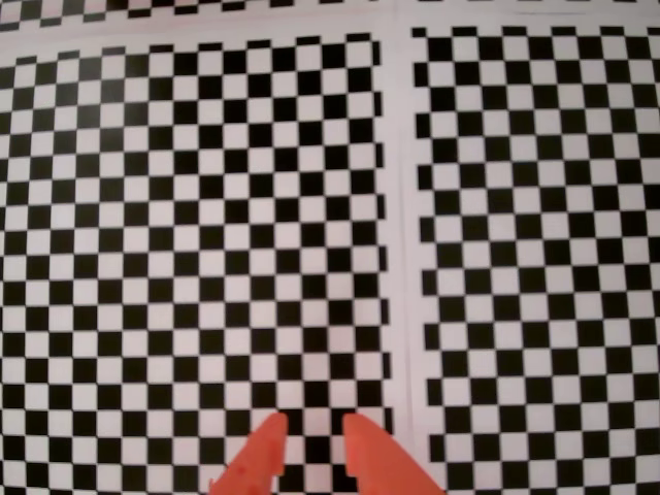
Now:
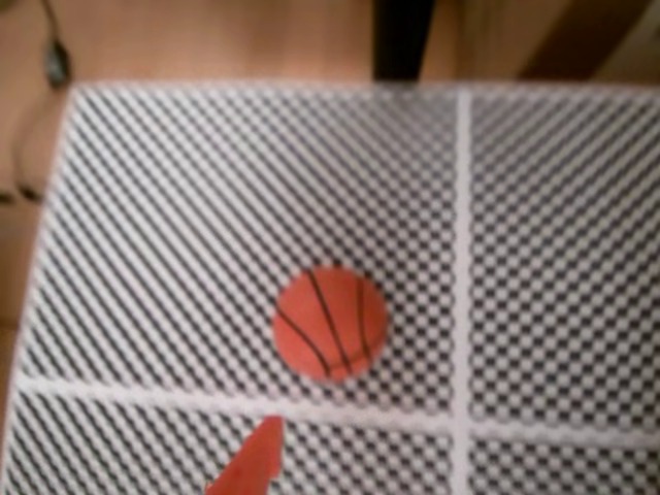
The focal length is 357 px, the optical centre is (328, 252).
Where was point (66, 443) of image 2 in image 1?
out of view
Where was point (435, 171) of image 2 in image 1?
out of view
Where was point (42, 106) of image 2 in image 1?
out of view
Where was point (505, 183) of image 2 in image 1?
out of view
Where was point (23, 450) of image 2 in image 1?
out of view
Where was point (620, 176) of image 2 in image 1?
out of view
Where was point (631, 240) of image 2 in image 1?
out of view
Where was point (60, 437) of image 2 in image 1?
out of view
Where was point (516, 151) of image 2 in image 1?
out of view
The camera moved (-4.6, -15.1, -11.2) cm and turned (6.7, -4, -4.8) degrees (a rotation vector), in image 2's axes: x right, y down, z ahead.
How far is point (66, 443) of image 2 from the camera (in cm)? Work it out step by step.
Same point in image 1: out of view, so can't triangulate
Depth ≈ 21.0 cm
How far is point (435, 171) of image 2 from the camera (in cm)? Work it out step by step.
Same point in image 1: out of view, so can't triangulate
Depth ≈ 22.0 cm
